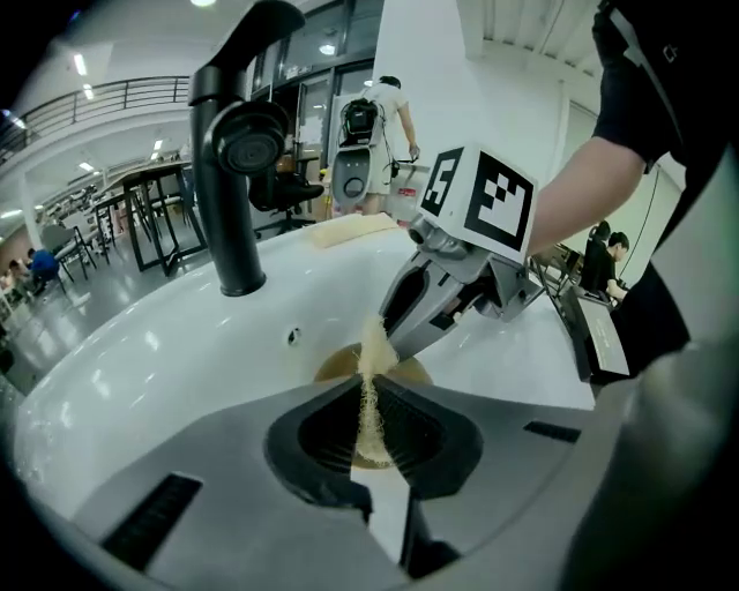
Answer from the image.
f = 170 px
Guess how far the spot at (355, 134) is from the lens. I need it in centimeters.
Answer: About 110.9 centimeters
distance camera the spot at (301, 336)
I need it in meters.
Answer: About 0.155 meters
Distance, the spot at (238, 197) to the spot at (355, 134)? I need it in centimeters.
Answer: About 155.8 centimeters
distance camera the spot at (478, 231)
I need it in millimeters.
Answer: About 85 millimeters
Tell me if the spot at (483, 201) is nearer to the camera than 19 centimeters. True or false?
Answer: True
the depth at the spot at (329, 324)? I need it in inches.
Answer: About 7.0 inches
